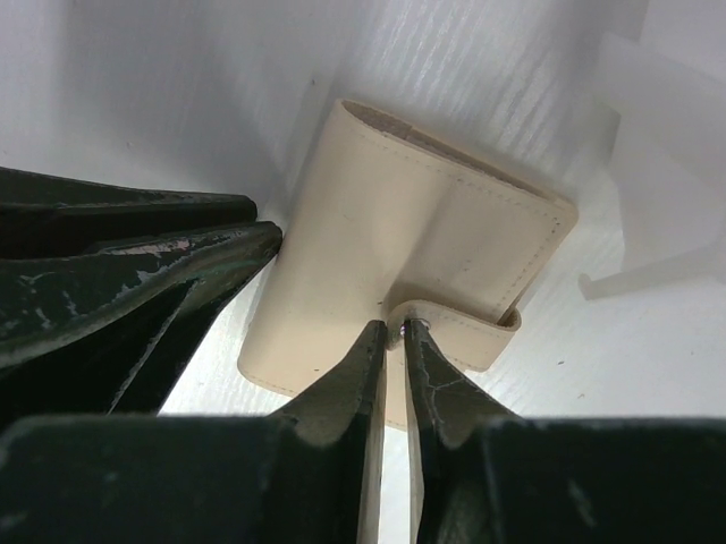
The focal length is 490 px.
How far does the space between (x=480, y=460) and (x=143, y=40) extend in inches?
5.53

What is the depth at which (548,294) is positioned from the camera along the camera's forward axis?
16.4cm

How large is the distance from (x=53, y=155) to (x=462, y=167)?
12.4cm

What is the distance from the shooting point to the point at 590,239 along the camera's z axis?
151 millimetres

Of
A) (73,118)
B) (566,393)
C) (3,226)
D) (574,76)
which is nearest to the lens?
(3,226)

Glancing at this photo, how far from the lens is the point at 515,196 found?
130mm

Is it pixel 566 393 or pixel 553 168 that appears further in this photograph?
pixel 566 393

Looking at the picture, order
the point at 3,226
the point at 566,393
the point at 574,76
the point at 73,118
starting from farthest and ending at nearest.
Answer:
the point at 566,393 > the point at 73,118 > the point at 574,76 > the point at 3,226

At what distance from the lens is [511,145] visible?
0.138 m

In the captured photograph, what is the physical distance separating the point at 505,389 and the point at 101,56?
0.568ft

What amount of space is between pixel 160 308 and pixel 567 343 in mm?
136

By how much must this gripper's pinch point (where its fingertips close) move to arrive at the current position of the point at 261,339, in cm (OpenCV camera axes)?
(-4.3, 0.5, 1.5)

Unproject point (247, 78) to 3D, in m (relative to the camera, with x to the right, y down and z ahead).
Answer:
(-0.031, -0.053, 0.137)

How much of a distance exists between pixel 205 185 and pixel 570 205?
0.364ft

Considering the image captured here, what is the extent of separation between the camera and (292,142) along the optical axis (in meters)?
0.145

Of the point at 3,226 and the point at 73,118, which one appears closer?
the point at 3,226

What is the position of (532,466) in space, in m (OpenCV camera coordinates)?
(0.011, 0.013, 0.031)

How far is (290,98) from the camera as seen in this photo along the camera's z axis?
13.8 cm

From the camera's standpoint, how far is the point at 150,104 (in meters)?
0.144

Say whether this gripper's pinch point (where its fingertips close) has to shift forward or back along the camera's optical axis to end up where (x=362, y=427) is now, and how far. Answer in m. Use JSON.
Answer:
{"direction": "back", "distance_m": 0.071}

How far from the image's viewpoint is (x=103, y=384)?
0.112m

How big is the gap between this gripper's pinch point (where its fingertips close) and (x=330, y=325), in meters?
0.021

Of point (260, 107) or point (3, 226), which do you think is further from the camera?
point (260, 107)

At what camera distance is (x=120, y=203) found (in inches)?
4.34

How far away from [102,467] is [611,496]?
33 millimetres

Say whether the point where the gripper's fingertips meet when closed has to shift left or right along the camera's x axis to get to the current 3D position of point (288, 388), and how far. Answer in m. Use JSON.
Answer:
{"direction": "left", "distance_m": 0.035}

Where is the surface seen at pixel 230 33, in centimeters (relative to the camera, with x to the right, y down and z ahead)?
(-3.4, -6.2, 13.1)
